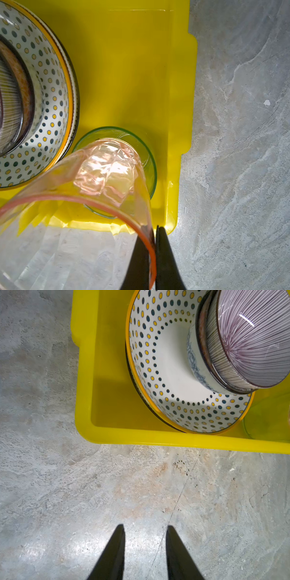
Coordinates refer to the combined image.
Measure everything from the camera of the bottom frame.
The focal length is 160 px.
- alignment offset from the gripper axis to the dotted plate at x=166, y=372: right by 0.033 metres; up by 0.064 metres
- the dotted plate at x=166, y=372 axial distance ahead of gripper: 0.172 metres
